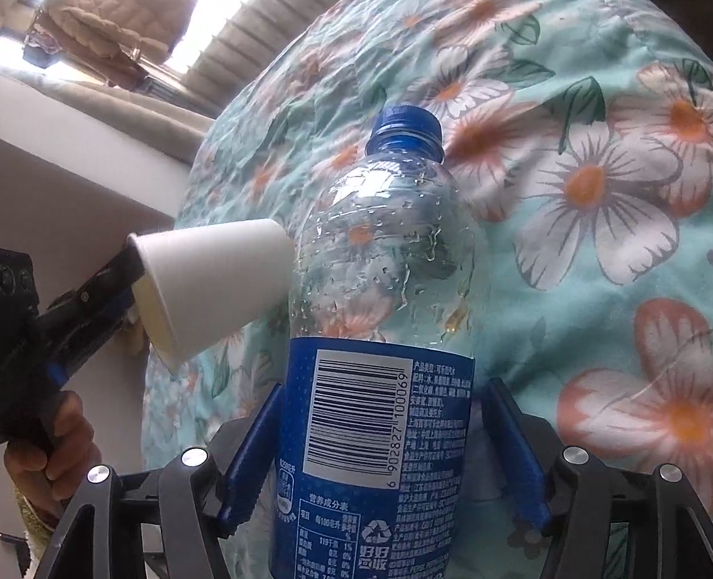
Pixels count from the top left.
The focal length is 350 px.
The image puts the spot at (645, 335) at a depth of 7 cm.
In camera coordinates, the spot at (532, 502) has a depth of 6 cm.
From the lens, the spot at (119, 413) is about 111 cm away.
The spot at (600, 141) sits 9 cm from the camera.
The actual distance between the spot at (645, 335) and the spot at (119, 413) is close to 155 cm.
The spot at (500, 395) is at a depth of 9 cm.
